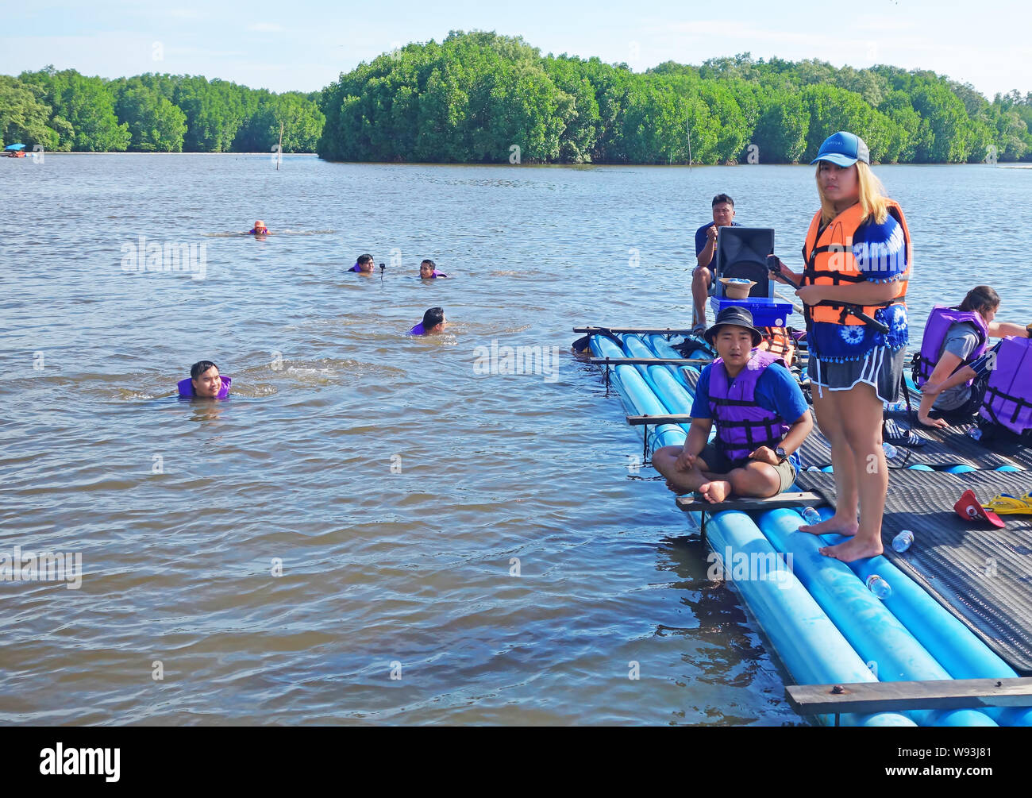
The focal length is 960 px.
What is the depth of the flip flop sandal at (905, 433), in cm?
812.5
